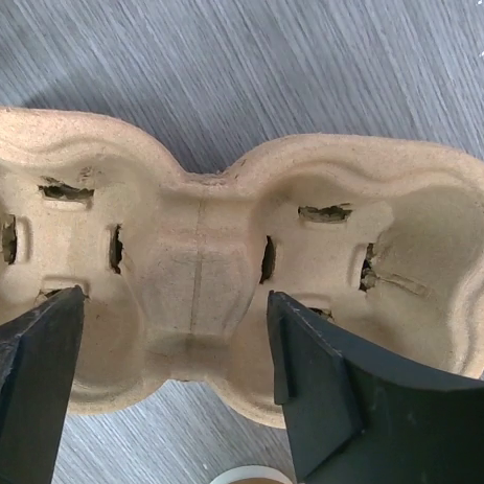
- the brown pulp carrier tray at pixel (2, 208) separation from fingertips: 0.078 metres.
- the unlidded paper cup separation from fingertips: 0.151 metres.
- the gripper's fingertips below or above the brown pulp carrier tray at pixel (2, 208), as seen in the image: Below.
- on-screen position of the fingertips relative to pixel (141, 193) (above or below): Below.
